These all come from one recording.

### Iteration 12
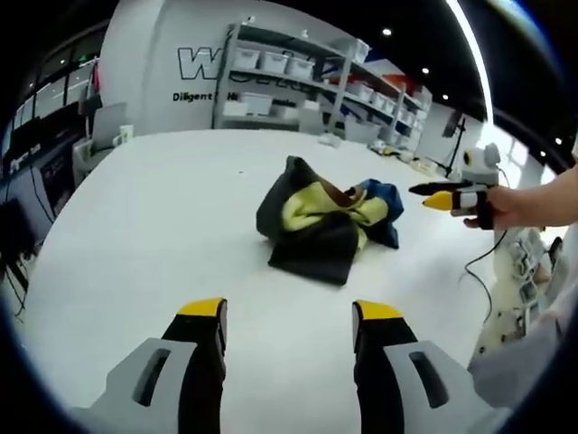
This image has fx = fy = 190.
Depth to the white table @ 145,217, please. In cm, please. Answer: 25
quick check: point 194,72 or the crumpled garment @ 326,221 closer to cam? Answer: crumpled garment @ 326,221
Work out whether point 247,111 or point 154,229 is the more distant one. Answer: point 247,111

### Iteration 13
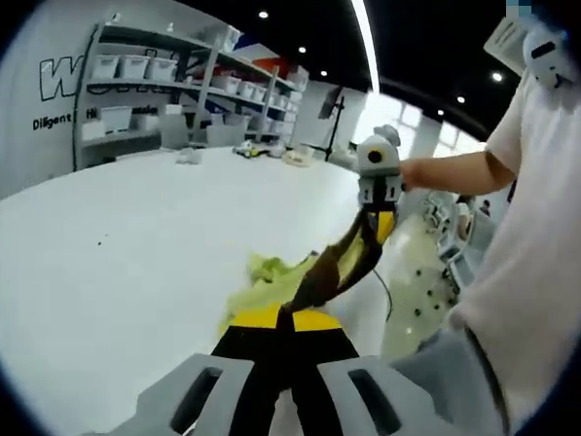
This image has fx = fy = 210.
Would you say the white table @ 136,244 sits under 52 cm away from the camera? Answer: Yes
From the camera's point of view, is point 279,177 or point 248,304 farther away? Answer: point 279,177
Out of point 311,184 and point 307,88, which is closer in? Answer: point 311,184

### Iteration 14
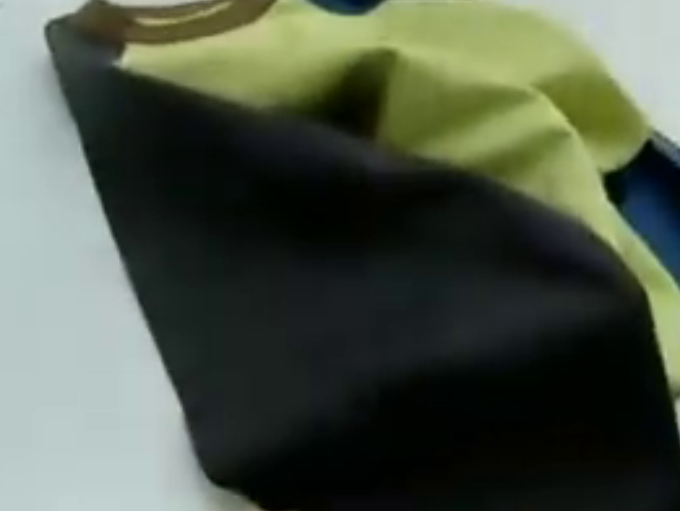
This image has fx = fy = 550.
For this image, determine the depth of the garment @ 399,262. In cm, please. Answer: 14
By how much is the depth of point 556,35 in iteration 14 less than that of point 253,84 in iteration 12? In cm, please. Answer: 194

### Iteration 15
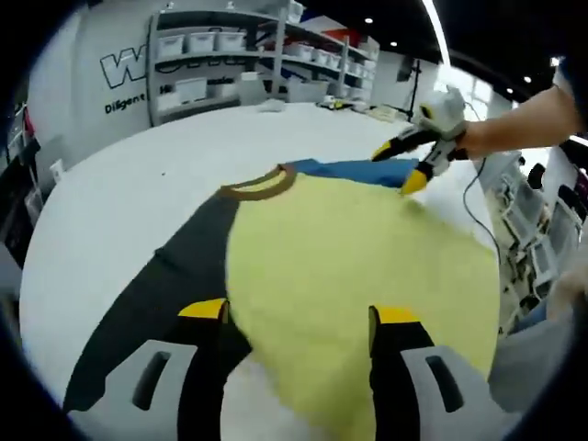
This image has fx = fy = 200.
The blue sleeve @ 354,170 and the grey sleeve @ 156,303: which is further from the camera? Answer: blue sleeve
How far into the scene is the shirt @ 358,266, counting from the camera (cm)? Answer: 20
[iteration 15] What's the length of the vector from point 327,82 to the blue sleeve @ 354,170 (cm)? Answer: 333
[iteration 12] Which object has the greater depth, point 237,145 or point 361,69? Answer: point 361,69

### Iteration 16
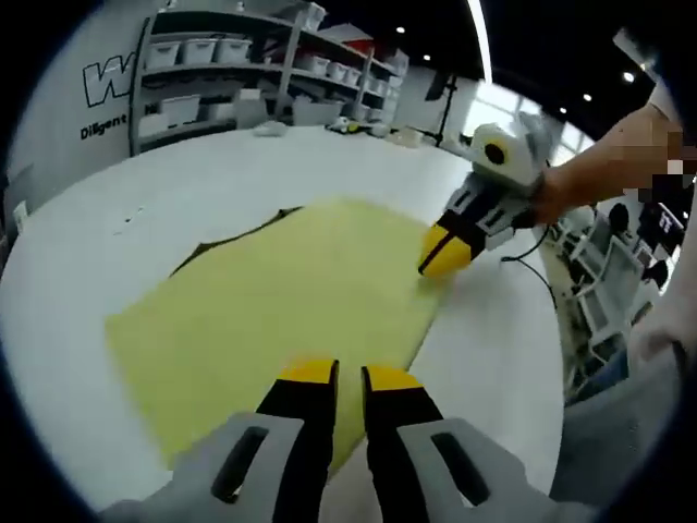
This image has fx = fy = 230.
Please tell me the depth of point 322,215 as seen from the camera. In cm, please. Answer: 30
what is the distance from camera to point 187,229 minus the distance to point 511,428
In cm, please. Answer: 12
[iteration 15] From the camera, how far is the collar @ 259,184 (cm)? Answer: 29
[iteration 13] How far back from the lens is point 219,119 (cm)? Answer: 217
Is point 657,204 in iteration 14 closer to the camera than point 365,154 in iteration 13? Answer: Yes
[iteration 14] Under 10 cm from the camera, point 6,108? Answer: No
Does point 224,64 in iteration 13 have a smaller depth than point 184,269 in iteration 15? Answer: No
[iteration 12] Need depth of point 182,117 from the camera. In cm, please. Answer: 193
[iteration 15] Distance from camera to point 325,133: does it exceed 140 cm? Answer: No
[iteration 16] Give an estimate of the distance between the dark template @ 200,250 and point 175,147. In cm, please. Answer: 69
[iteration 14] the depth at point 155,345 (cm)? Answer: 15
